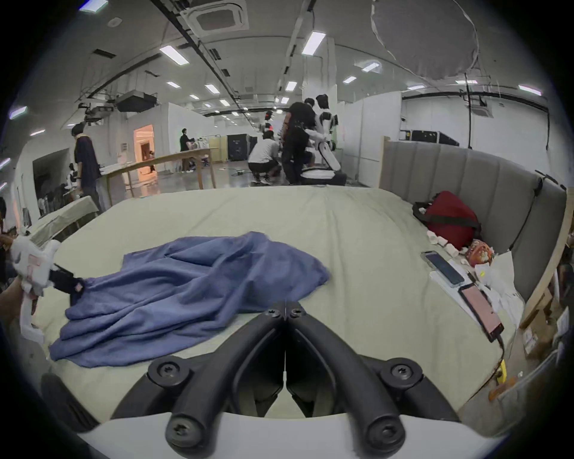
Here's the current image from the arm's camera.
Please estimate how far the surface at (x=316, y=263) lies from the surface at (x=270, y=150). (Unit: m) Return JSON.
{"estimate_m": 2.831}
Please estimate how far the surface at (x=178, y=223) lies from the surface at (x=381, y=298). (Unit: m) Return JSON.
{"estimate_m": 0.656}
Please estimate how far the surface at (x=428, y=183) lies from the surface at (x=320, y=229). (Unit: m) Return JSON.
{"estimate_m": 0.614}
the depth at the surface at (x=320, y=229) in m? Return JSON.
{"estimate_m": 0.497}
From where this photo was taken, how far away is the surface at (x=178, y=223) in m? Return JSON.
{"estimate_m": 0.543}
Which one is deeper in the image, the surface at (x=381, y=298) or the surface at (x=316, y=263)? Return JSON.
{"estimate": "surface at (x=316, y=263)"}
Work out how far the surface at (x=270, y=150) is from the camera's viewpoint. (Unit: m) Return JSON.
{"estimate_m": 2.741}
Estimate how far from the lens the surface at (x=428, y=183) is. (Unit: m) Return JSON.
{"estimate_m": 0.598}
